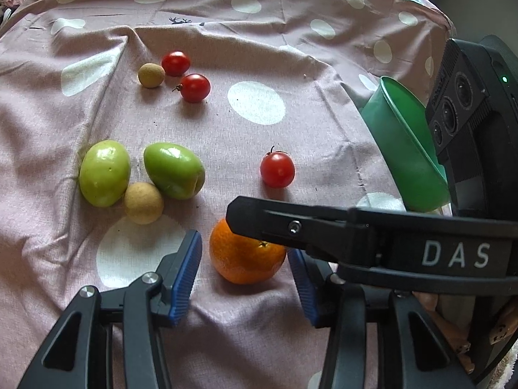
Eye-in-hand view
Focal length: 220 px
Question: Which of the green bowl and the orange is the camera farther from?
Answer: The green bowl.

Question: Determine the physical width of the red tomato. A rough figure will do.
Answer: 3 centimetres.

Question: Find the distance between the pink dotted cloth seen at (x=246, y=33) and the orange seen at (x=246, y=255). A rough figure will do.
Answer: 33 centimetres.

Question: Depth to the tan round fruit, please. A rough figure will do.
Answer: 12 centimetres.

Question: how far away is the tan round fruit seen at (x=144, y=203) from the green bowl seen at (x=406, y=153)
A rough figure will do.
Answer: 24 centimetres.

